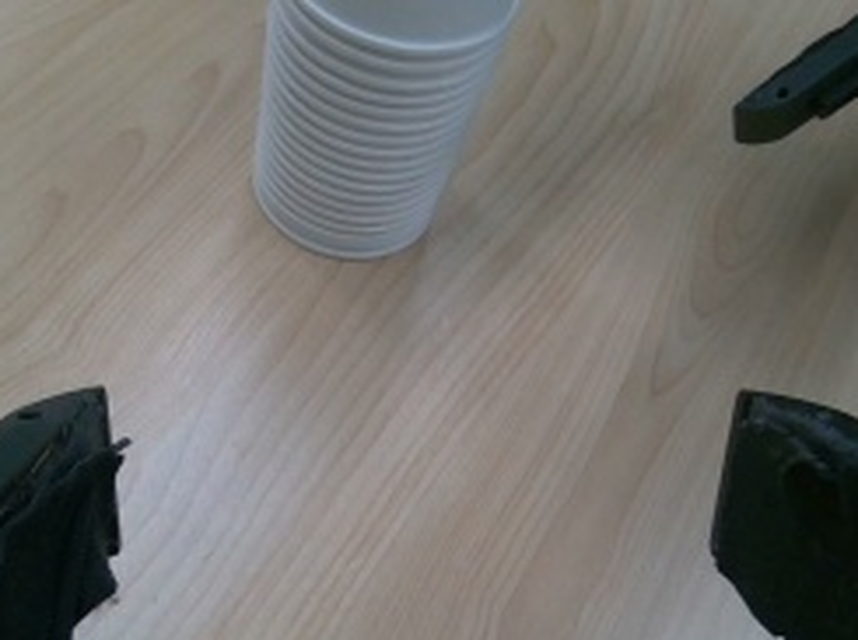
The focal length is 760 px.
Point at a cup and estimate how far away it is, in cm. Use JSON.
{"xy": [379, 64], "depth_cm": 21.1}
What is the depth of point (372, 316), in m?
0.279
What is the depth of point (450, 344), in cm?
27.9
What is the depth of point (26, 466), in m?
0.078
